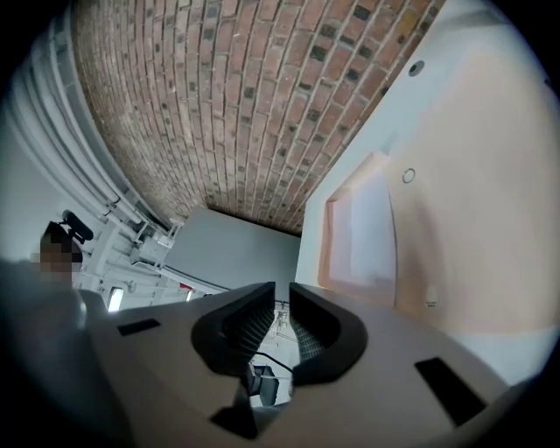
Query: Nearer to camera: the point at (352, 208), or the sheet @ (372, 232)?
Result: sheet @ (372, 232)
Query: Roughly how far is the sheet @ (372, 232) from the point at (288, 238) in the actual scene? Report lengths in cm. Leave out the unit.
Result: 81.6
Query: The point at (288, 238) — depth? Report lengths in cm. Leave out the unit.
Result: 103.7
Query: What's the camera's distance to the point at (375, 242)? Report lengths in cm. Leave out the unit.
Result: 22.2
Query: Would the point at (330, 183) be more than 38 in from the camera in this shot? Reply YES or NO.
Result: NO
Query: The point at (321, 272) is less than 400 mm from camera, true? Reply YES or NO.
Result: YES
